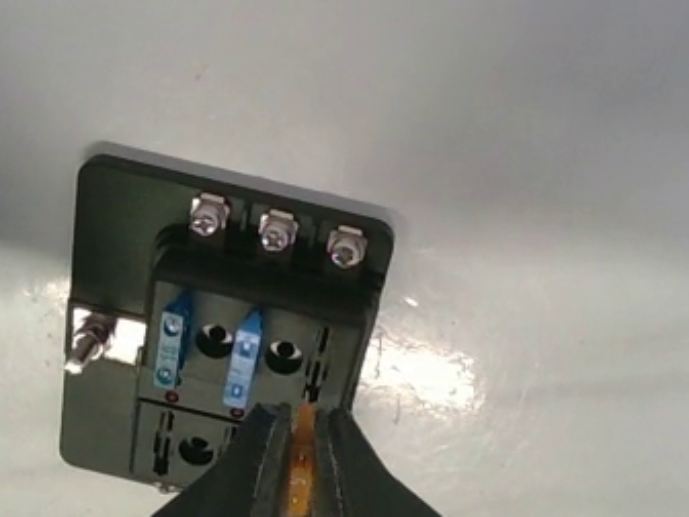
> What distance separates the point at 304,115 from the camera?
17.3 centimetres
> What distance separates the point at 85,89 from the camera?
17.5 centimetres
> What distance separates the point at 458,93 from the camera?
16.9 centimetres
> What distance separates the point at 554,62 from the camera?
16.5 centimetres
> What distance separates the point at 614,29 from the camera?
16.1 centimetres
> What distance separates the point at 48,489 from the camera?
22.2 centimetres
